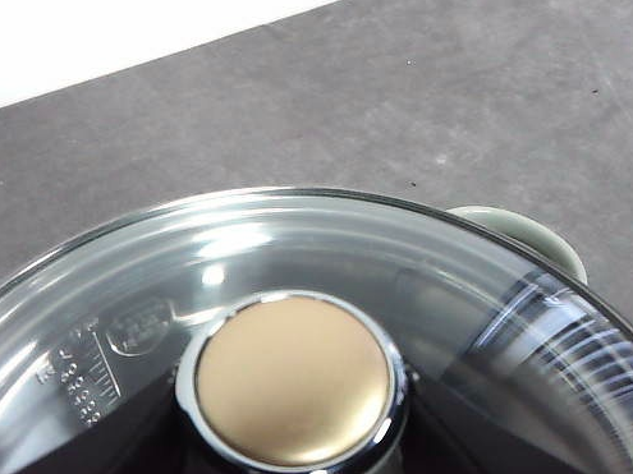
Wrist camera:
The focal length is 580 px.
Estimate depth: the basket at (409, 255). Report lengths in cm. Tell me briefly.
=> I can't find the basket in this picture.
